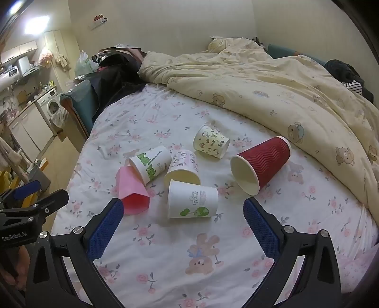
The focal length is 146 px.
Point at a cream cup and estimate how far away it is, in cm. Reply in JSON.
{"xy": [211, 140], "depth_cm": 32.4}
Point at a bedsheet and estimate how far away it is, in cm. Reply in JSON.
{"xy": [166, 249], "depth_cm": 21.7}
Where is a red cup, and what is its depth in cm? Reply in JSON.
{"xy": [263, 163], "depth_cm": 22.6}
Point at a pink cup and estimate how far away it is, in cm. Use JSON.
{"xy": [131, 189], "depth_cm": 24.7}
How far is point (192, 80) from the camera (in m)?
0.557
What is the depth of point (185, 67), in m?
0.696
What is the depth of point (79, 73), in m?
0.814
